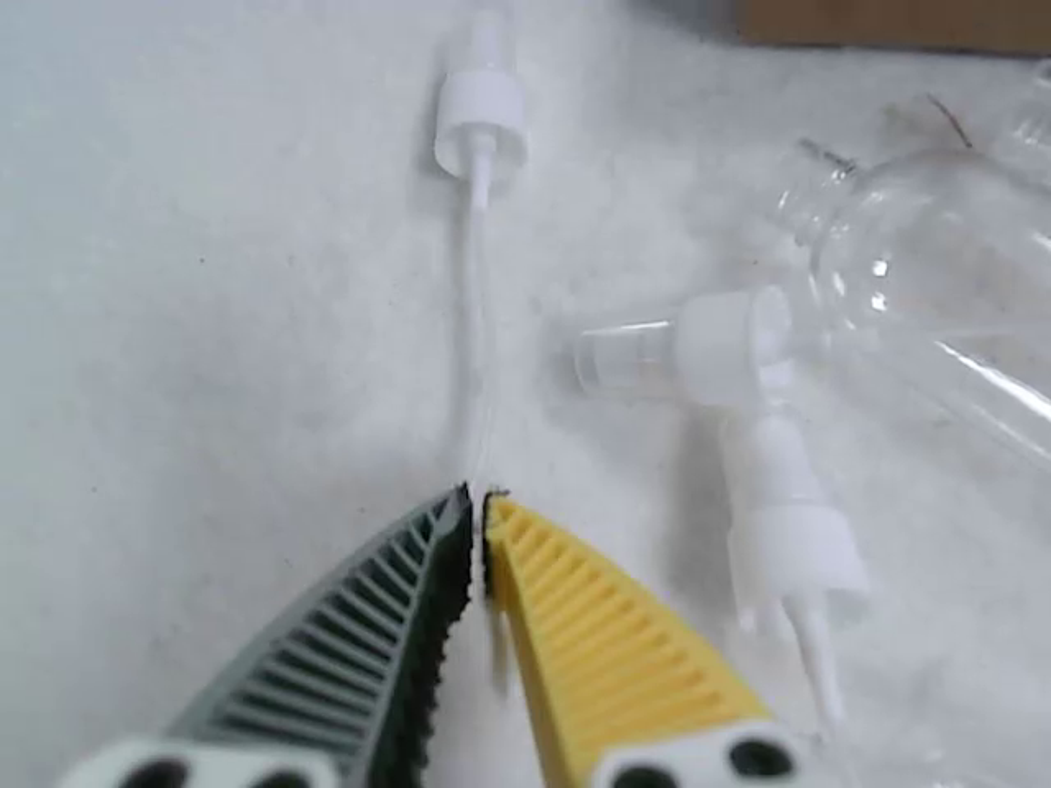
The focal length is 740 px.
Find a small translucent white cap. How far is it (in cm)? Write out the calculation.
Position in the image: (483, 97)
Edge pixels: (440, 93), (523, 93)
Size in the image = 523 - 440 = 83 px
Physical size ≈ 2.1 cm
Distance = focal length * physical size / size in the image = 740 * 2.1 / 83 = 18.7 cm
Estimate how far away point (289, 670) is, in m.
0.090
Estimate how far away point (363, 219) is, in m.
0.199
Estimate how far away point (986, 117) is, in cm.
16.8
